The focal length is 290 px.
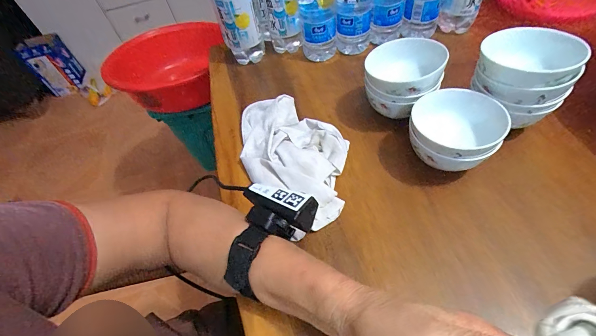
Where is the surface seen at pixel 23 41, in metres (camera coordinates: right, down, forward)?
(-1.812, -0.831, 1.916)

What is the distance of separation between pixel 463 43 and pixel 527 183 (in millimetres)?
310

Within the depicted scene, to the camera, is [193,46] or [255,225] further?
[193,46]

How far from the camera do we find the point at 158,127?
1735mm

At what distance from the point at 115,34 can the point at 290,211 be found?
256.5 cm

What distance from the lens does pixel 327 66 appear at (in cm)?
54.0

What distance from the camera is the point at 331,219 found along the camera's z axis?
34.0 centimetres

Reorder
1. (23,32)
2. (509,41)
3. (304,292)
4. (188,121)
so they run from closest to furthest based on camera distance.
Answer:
(304,292) < (509,41) < (188,121) < (23,32)

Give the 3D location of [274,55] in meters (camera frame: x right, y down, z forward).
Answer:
(-0.046, -0.220, 0.569)

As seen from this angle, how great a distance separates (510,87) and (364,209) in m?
0.21

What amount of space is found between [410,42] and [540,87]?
0.16 metres

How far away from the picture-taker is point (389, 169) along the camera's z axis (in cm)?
37.8

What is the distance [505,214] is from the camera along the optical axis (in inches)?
12.46

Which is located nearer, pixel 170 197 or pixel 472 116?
pixel 170 197

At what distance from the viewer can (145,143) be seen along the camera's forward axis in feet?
5.99

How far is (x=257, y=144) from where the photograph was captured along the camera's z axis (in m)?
0.41

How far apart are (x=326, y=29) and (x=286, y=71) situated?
0.326ft

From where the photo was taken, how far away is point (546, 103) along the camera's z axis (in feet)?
1.06

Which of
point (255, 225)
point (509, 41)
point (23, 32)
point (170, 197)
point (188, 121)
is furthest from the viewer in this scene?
point (23, 32)

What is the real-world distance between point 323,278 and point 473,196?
0.22 meters

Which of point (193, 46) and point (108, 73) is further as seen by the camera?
point (193, 46)

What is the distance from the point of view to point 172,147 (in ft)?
5.96

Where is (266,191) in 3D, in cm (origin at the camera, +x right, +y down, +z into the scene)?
(-3.0, 2.3, 27.8)
